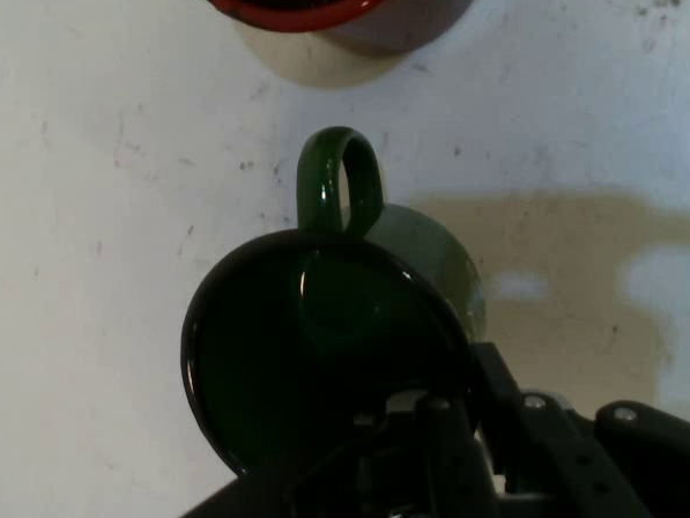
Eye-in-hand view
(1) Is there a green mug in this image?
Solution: Yes
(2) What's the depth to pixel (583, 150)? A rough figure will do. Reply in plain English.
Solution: Pixel (583, 150) appears at a camera distance of 0.27 meters.
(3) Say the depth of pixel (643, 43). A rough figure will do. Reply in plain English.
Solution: Measured from the camera, pixel (643, 43) is 0.26 meters away.
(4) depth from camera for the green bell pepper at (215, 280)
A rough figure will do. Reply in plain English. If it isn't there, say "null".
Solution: null
